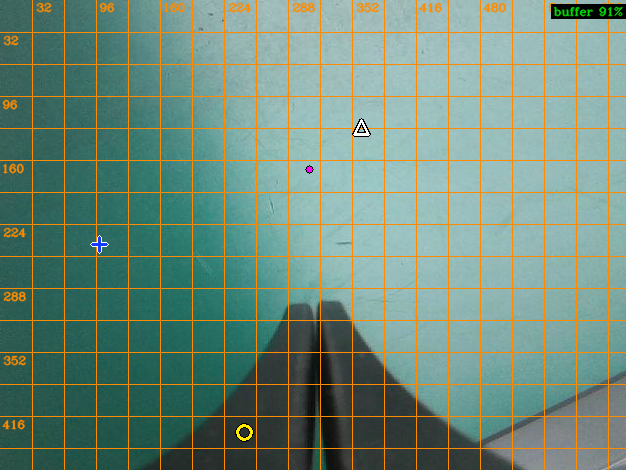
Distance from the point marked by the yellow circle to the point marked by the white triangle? ~265 millimeters.
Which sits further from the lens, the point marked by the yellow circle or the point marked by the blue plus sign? The point marked by the blue plus sign.
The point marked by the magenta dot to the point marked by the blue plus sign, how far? ~138 millimeters.
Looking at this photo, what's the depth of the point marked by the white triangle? ~315 millimeters.
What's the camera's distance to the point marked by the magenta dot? ~308 millimeters.
